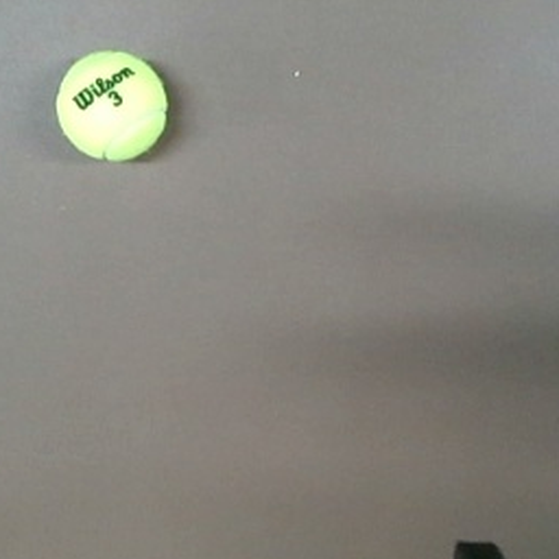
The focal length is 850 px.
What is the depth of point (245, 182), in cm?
58.5
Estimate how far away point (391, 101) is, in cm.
57.8
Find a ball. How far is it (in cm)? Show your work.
Position in the image: (112, 101)
Edge pixels: (57, 105), (167, 105)
Apparent size = 167 − 57 = 110 px
Physical size ≈ 6.7 cm
Depth = focal length × physical size ÷ apparent size = 850 × 6.7 ÷ 110 = 51.8 cm
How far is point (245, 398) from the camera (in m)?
0.612
